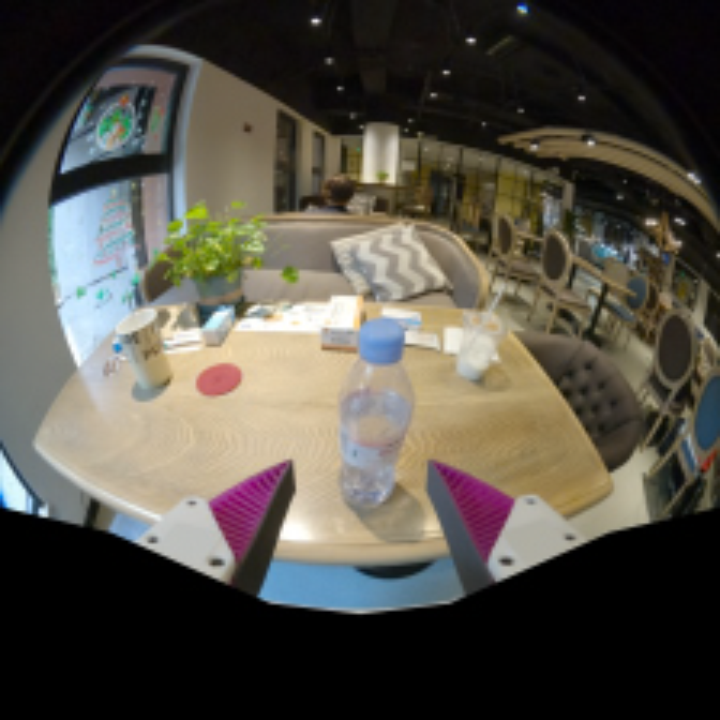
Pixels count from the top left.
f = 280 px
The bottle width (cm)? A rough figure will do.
~6 cm
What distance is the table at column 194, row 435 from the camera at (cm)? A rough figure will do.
~35 cm
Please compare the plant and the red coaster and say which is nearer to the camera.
The red coaster
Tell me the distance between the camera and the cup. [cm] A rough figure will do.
~48 cm
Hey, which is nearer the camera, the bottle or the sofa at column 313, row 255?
The bottle
